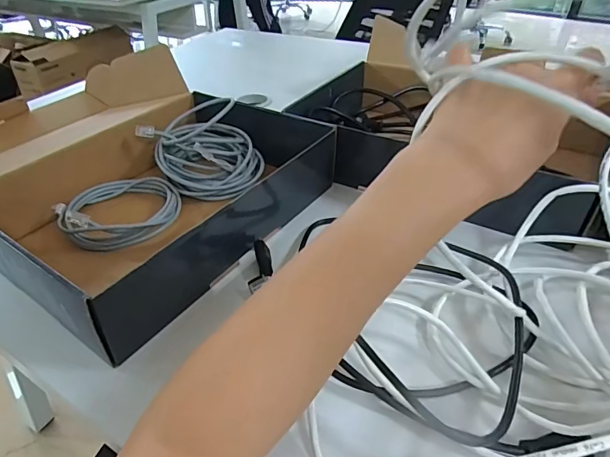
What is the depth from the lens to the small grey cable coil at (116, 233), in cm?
49.2
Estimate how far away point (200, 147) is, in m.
0.504
